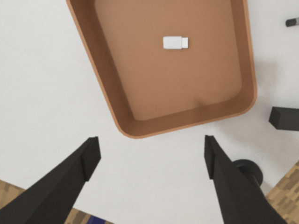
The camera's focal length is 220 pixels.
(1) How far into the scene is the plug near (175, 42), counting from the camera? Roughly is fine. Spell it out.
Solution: three hundred seventy-five millimetres
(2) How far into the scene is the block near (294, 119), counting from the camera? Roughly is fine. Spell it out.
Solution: four hundred nine millimetres
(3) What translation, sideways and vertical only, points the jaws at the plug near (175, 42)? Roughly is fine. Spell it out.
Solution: eighteen millimetres to the right; forty-three millimetres up
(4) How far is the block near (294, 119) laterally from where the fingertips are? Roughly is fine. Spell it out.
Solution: two hundred forty-one millimetres to the right
